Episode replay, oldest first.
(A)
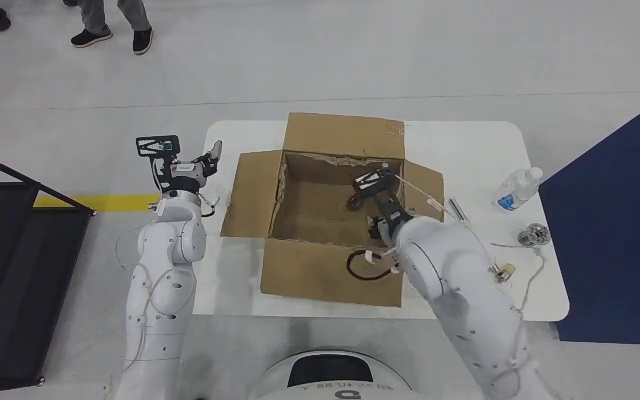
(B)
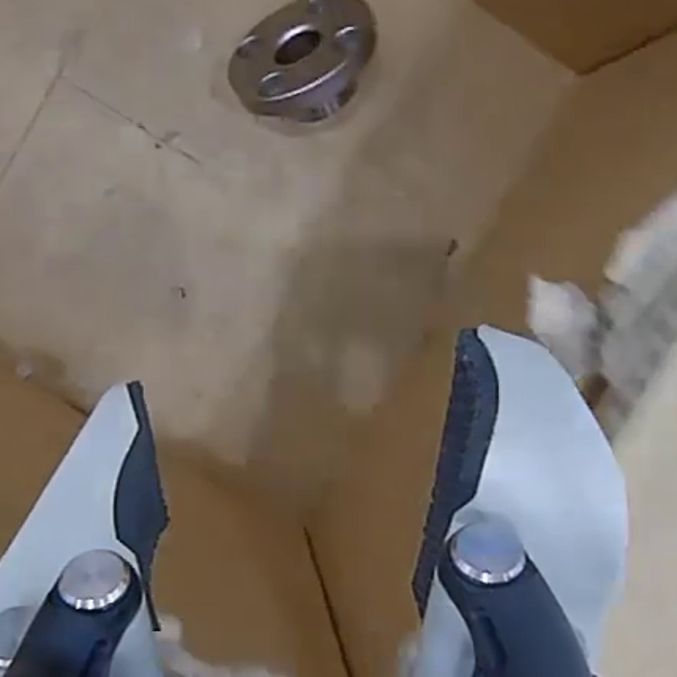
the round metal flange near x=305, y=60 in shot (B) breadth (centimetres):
6.2
